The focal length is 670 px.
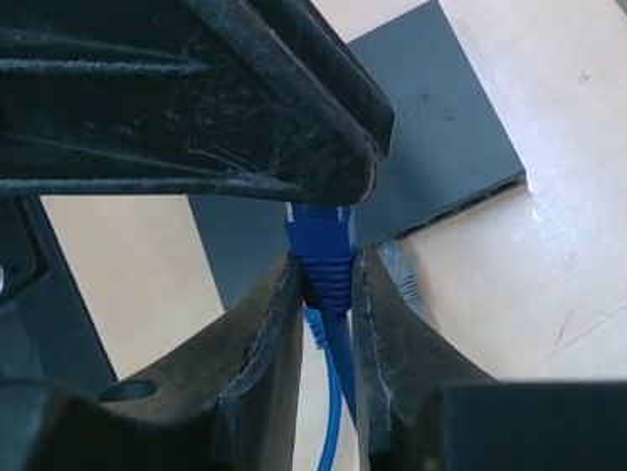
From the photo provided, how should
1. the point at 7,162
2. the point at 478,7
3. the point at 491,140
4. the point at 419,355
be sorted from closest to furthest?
the point at 419,355, the point at 7,162, the point at 491,140, the point at 478,7

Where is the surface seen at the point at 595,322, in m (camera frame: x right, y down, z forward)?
(0.126, 0.039, 0.292)

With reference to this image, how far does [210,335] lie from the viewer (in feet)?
0.326

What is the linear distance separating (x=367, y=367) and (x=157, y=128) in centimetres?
5.9

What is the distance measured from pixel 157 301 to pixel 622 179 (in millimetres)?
245

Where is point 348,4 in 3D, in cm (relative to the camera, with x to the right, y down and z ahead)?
(2.0, -12.8, 35.8)

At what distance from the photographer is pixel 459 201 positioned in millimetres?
296

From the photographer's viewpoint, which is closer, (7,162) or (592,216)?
(7,162)

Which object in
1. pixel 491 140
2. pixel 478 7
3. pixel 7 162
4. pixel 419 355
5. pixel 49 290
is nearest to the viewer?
pixel 419 355

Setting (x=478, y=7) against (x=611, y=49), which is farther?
(x=478, y=7)

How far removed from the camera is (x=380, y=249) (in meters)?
0.310

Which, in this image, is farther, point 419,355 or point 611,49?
point 611,49

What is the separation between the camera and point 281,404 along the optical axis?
0.100 meters

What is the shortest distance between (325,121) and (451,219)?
21.8 cm

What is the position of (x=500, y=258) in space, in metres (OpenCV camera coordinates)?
(0.088, 0.011, 0.310)

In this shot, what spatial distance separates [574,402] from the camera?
0.034m

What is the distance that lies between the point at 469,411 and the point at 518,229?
28.9 centimetres

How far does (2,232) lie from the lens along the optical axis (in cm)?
40.2

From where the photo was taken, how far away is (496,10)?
330 millimetres

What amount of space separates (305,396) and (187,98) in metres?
0.239

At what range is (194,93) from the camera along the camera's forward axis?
11.3 centimetres

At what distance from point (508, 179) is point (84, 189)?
8.46 inches

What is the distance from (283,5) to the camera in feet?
0.396
